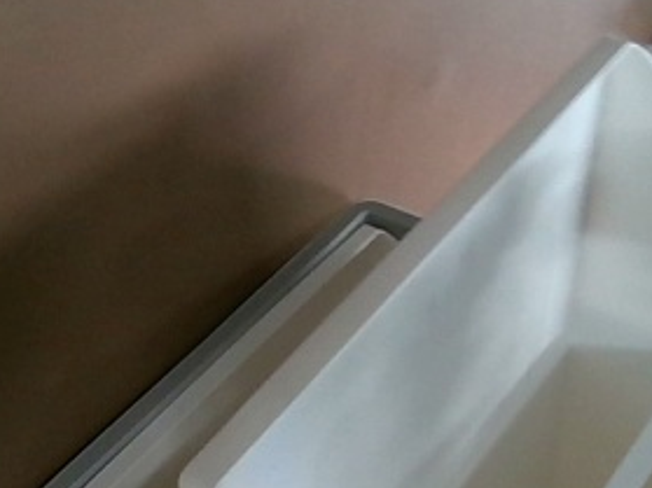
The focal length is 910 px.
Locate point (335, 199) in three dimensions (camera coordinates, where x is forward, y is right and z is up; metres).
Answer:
(0.535, 0.005, 0.025)

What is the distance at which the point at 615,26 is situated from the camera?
2.578ft

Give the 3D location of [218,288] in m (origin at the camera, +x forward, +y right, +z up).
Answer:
(0.474, -0.057, -0.024)

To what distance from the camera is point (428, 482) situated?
1.278 ft

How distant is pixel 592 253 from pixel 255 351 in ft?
0.577

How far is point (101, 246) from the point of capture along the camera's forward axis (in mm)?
392

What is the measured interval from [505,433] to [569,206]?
4.73 inches

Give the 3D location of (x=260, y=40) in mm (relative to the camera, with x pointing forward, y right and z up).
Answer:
(427, -31, 94)

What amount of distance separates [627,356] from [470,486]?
10.6cm

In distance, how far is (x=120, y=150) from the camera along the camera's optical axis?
0.379 metres

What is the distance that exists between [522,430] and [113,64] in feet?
0.875

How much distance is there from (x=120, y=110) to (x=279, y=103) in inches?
4.16

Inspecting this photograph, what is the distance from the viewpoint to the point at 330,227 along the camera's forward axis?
0.533 m

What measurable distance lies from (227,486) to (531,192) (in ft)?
0.540

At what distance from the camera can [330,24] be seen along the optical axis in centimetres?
46.6

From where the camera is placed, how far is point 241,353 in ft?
1.562

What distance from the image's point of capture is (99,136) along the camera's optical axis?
36.8 centimetres

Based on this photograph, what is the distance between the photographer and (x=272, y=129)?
46.0cm
